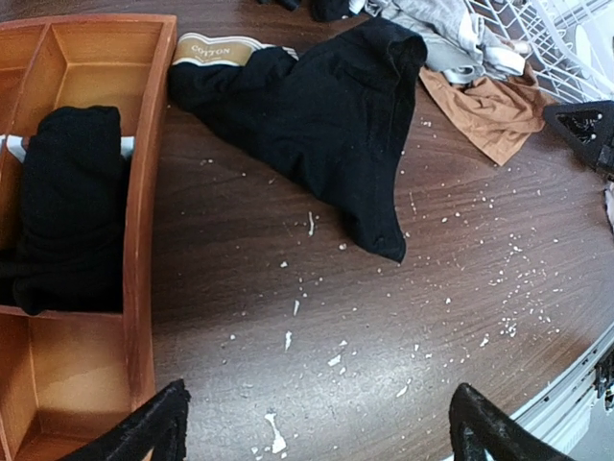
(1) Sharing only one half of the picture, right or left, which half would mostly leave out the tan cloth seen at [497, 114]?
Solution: Left
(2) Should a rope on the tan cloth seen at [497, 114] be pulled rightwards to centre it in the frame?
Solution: No
